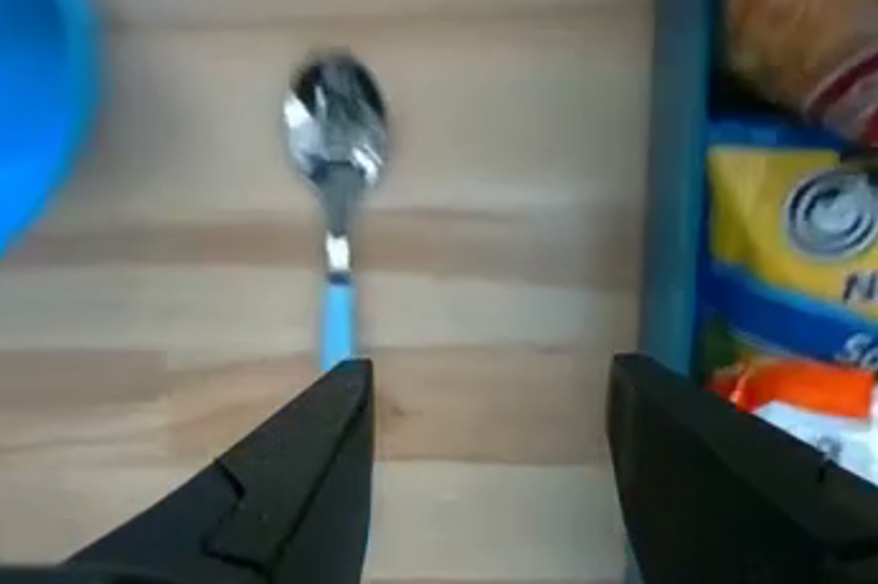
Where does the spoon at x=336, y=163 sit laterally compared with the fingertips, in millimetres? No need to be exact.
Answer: left 35
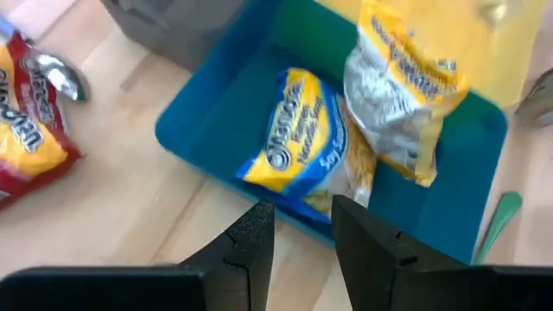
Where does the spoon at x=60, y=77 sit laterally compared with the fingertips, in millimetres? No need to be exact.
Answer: left 211
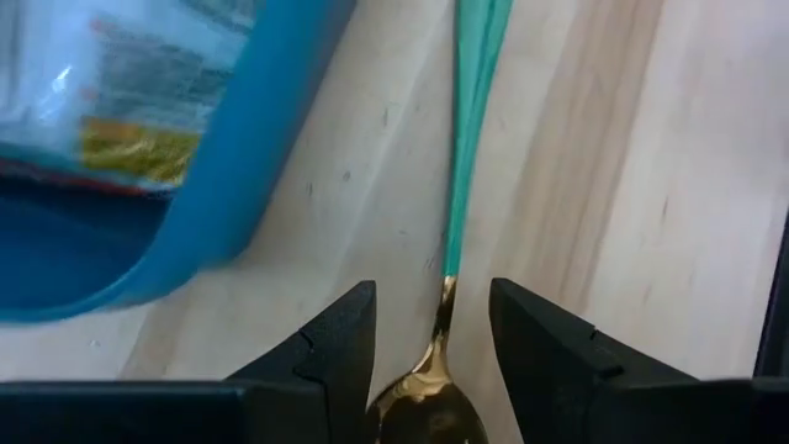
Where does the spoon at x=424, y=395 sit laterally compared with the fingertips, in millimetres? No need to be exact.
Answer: left 2
